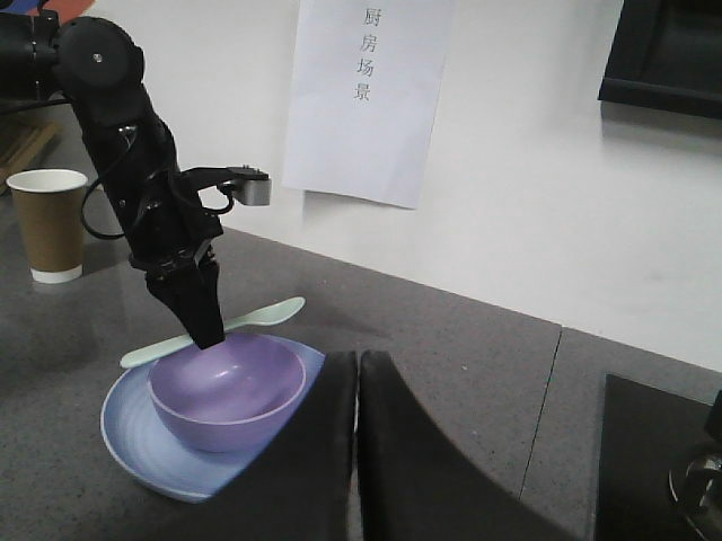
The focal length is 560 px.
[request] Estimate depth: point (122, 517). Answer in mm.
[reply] 417 mm
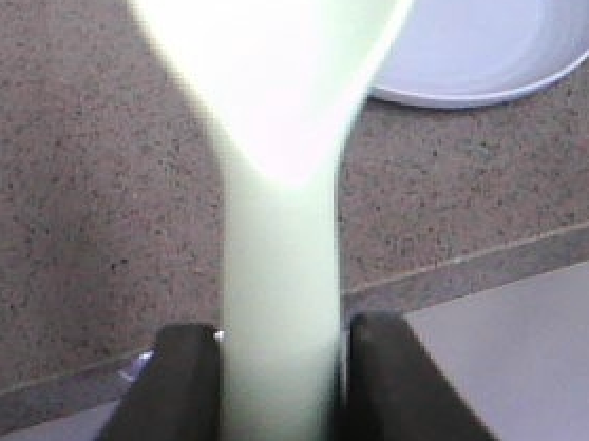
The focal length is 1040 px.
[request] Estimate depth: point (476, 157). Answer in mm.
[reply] 567 mm
